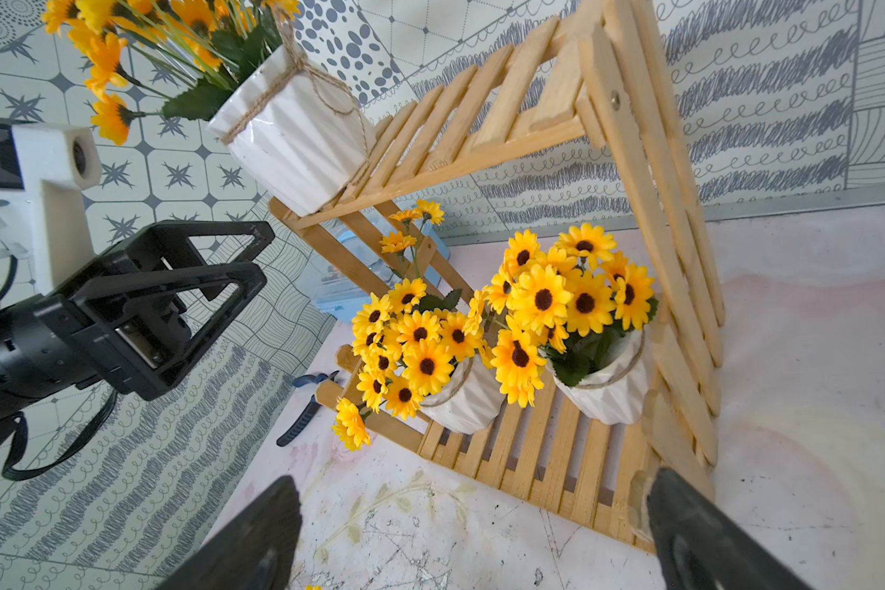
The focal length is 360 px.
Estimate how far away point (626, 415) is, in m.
0.295
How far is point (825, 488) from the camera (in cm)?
23.8
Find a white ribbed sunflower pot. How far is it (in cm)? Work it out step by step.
Position in the image: (290, 123)
Endpoints: (253, 176), (342, 82)
Size in pixels = sqrt((342 - 253)^2 + (176 - 82)^2) = 129 px
Real size: about 8.8 cm
Distance = focal length * real size / size in pixels = 360 * 8.8 / 129 = 24.6 cm
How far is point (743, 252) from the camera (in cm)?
35.6
